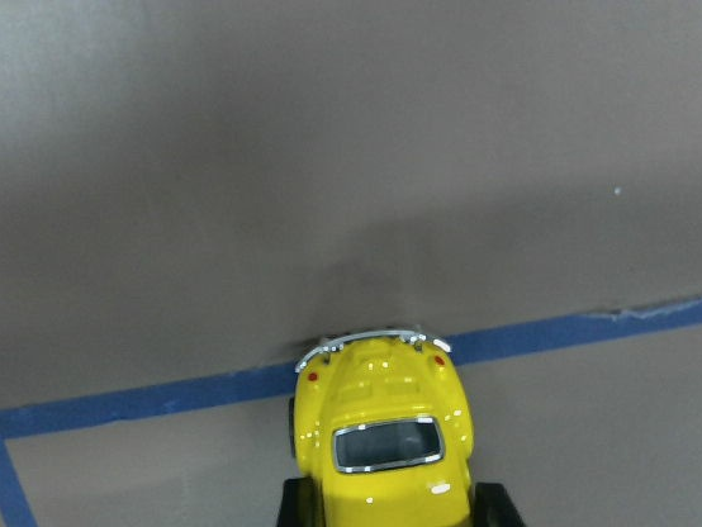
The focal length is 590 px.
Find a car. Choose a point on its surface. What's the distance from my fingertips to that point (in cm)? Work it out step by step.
Where the fingertips would meet: pixel (392, 517), depth ≈ 16.0 cm
Car: pixel (382, 423), depth ≈ 13.7 cm
Ahead = object depth - fingertip depth = 13.7 - 16.0 = -2.3 cm
Right of the fingertips ≈ -0.4 cm
Down from the fingertips ≈ -3.0 cm
Straight-line distance = √(ahead² + right² + down²) = √((-2.3)² + (-0.4)² + (-3.0)²) = 3.8 cm
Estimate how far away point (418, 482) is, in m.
0.133
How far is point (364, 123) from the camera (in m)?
0.152
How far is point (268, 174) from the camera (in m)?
0.155
